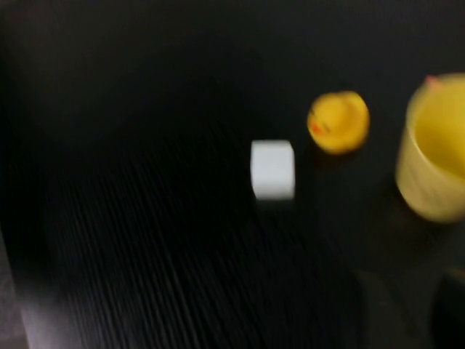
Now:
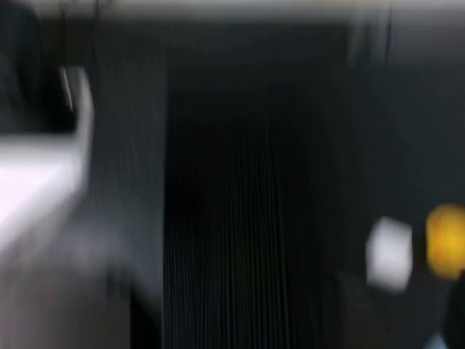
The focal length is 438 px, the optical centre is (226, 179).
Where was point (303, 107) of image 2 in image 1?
[119, 61]
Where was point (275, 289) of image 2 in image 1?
[147, 272]
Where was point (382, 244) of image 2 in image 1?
[254, 166]
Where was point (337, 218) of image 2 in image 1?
[194, 163]
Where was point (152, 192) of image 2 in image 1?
out of view
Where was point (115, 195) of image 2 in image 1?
out of view
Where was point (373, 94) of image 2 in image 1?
[191, 17]
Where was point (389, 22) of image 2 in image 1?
out of view
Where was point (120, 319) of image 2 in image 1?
out of view
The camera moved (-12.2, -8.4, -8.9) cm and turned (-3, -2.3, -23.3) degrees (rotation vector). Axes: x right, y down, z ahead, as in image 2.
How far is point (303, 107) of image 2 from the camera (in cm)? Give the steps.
Same point in image 1: (119, 61)
Lens distortion: small
Without the rotation = (119, 61) rotated by (3, 2.3, 23.3) degrees = (196, 8)
Shift in x = 196 - 303 = -107 px
Pixels from centre = 196 - 226 = -30 px
Depth = (focal length * move right - pixels from centre * move ahead) / shift = (438 * (-12.2) - (-30) * (-8.9)) / (-107) = (-5343.6 - 267) / (-107) = -5610.6 / (-107) = 52.4 cm
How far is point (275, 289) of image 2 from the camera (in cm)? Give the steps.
Same point in image 1: (147, 272)
Lens distortion: small
Without the rotation = (147, 272) rotated by (3, 2.3, 23.3) degrees = (140, 214)
Shift in x = 140 - 275 = -135 px
Pixels from centre = 140 - 226 = -86 px
Depth = (focal length * move right - pixels from centre * move ahead) / shift = (438 * (-12.2) - (-86) * (-8.9)) / (-135) = (-5343.6 - 765.4) / (-135) = -6109 / (-135) = 45.3 cm
